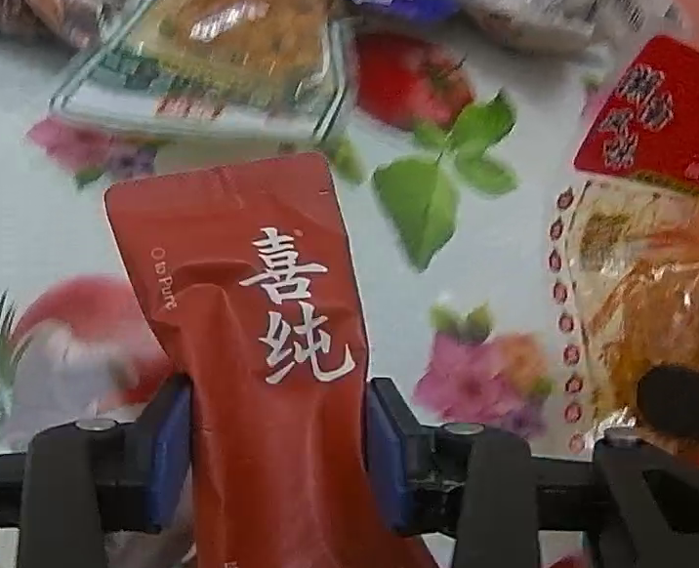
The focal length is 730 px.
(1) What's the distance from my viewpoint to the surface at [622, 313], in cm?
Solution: From the lens, the surface at [622, 313] is about 20.4 cm away.
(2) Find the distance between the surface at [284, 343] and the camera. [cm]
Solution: The surface at [284, 343] sits 15.9 cm from the camera.
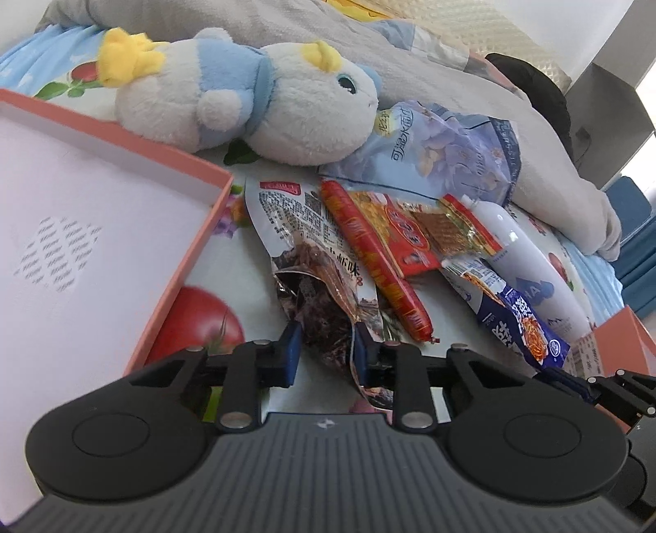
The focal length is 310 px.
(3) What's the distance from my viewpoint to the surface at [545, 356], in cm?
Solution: From the lens, the surface at [545, 356] is about 21.4 cm away.
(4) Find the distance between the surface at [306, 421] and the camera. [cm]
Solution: The surface at [306, 421] sits 6.0 cm from the camera.
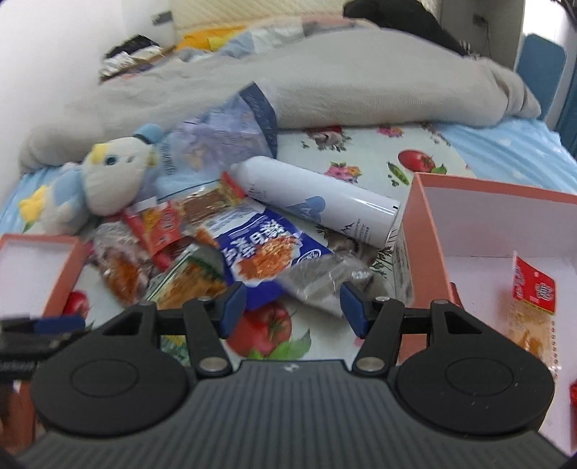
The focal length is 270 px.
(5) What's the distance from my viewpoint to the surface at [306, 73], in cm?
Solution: From the lens, the surface at [306, 73] is about 50.4 cm away.
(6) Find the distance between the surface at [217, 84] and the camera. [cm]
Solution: The surface at [217, 84] sits 51.1 cm from the camera.
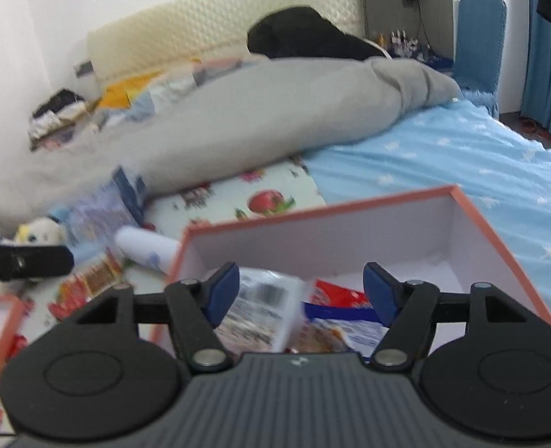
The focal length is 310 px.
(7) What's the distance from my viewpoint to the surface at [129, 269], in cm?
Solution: From the lens, the surface at [129, 269] is about 50.4 cm away.
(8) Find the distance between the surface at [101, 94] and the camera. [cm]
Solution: The surface at [101, 94] sits 175.0 cm from the camera.
